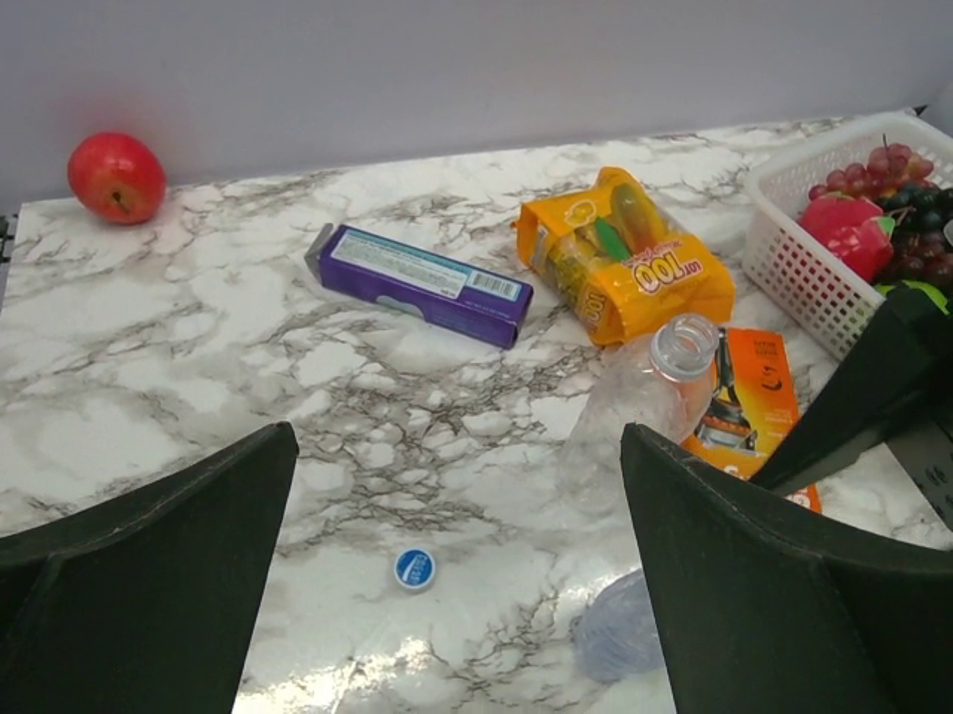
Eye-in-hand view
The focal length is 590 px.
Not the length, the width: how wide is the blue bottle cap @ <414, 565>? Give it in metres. 0.028
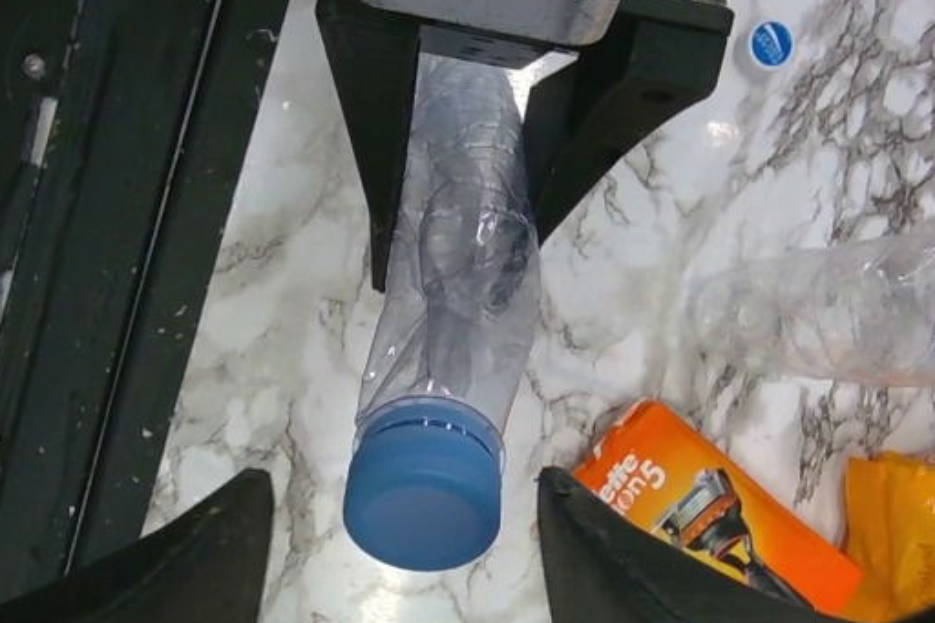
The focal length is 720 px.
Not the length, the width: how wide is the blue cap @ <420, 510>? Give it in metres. 0.031
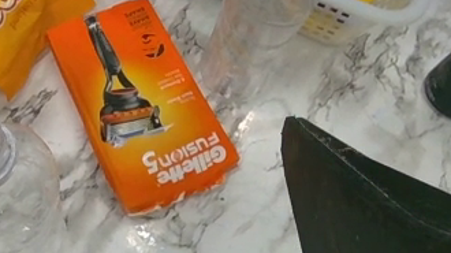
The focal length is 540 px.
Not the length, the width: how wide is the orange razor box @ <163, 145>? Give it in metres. 0.099
